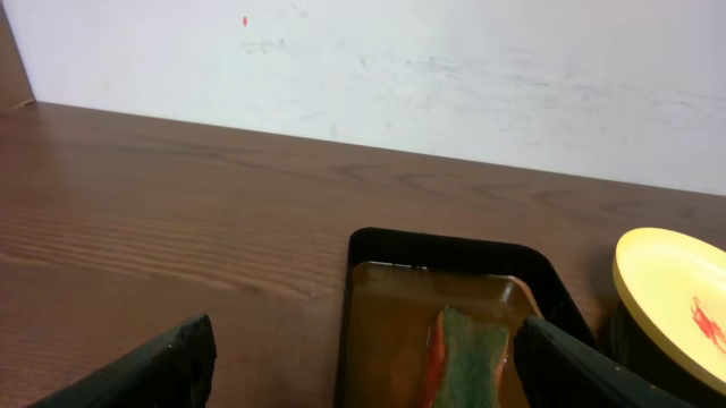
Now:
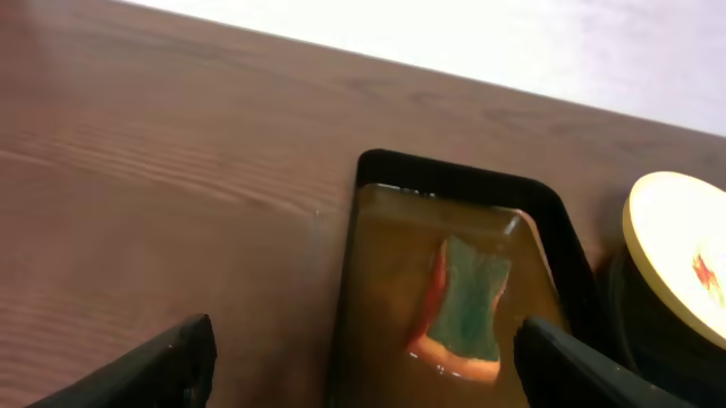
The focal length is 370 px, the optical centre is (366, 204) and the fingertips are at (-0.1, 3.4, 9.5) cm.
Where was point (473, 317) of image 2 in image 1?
[477, 390]
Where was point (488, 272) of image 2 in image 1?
[487, 341]
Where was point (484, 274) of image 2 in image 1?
[483, 344]
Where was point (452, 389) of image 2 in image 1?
out of view
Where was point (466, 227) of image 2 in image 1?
[461, 297]
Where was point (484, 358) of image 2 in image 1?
out of view
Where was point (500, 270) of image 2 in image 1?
[499, 338]
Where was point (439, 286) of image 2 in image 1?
[439, 360]
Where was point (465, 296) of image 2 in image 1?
[466, 367]
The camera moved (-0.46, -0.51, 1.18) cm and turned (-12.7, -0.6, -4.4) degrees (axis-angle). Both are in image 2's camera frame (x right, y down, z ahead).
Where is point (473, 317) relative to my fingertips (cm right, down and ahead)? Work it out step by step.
Match in image 1: (477, 390)
Lens distortion: small
With the camera's turn undone = (477, 390) rotated by (12.7, 0.6, 4.4) degrees = (462, 304)
Parallax in y = 304 - 317 = -13 px
Pixels from centre = 304 - 204 = 100 px
Depth = (focal length * move down - pixels from centre * move ahead) / parallax = (370 * (-0.51) - 100 * 1.18) / (-13) = (-188.7 - 118) / (-13) = -306.7 / (-13) = 23.6 cm
Right of the camera = (x - centre x) * depth / focal length = (473 - 366) * 23.6 / 370 = 6.8 cm
Down from the camera = (y - centre y) * depth / focal length = (317 - 204) * 23.6 / 370 = 7.2 cm
Offset = (right, down, depth) - fingertips = (6.8, 7.2, 23.6) - (-0.1, 3.4, 9.5) = (6.9, 3.8, 14.1) cm
Between the fingers? no
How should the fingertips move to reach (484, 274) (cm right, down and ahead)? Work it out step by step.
Match in image 1: (483, 344)
Lens distortion: small
With the camera's turn undone = (483, 344) rotated by (12.7, 0.6, 4.4) degrees = (473, 265)
Parallax in x = 473 - 484 = -11 px
Pixels from centre = 473 - 366 = 107 px
Depth = (focal length * move right - pixels from centre * move ahead) / parallax = (370 * (-0.46) - 107 * 1.18) / (-11) = (-170.2 - 126.26) / (-11) = -296.46 / (-11) = 27.0 cm
Right of the camera = (x - centre x) * depth / focal length = (484 - 366) * 27.0 / 370 = 8.6 cm
Down from the camera = (y - centre y) * depth / focal length = (274 - 204) * 27.0 / 370 = 5.1 cm
Offset = (right, down, depth) - fingertips = (8.6, 5.1, 27.0) - (-0.1, 3.4, 9.5) = (8.7, 1.7, 17.5) cm
Between the fingers? no
